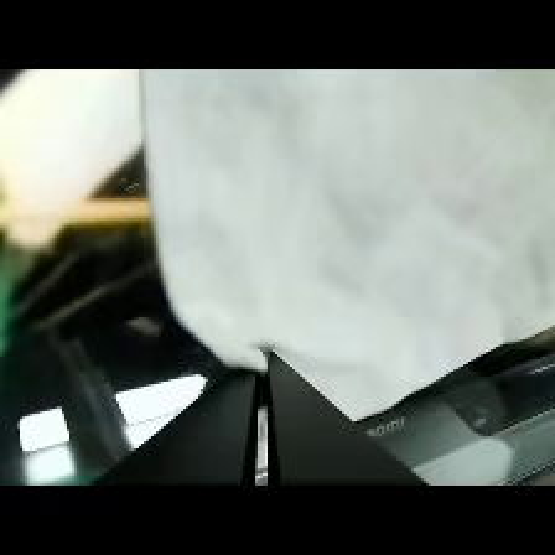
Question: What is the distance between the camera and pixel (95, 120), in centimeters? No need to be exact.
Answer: Pixel (95, 120) lies at roughly 13 cm from the camera.

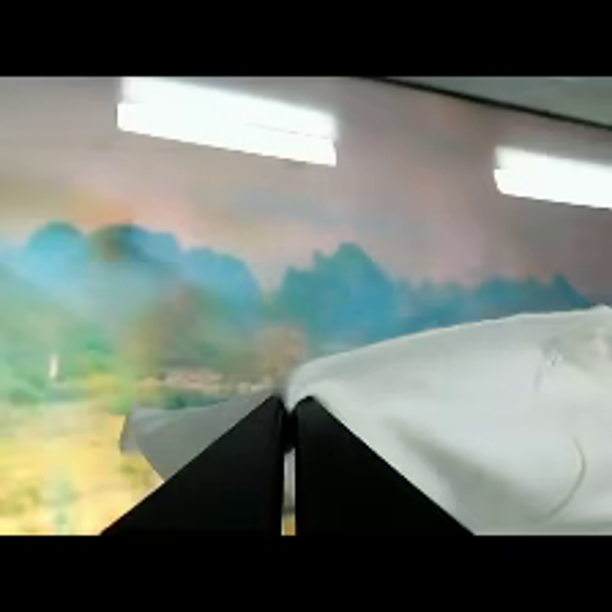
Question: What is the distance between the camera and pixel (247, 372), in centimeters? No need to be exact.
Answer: Pixel (247, 372) lies at roughly 43 cm from the camera.

